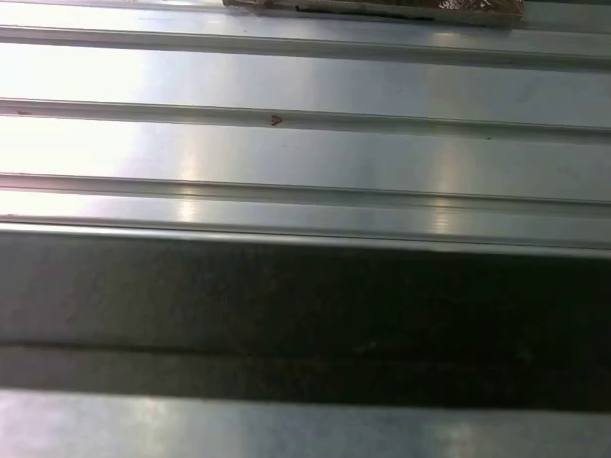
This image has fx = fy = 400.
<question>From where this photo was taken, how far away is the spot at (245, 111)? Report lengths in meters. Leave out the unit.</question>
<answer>0.208</answer>
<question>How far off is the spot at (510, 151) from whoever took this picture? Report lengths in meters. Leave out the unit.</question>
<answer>0.209</answer>
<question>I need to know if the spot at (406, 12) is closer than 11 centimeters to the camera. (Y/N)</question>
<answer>N</answer>
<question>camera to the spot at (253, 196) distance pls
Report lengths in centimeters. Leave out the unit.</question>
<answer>20.1</answer>
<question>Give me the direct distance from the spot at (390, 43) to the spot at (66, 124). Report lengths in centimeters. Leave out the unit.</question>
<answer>17.6</answer>
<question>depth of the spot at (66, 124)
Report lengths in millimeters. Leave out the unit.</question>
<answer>202</answer>
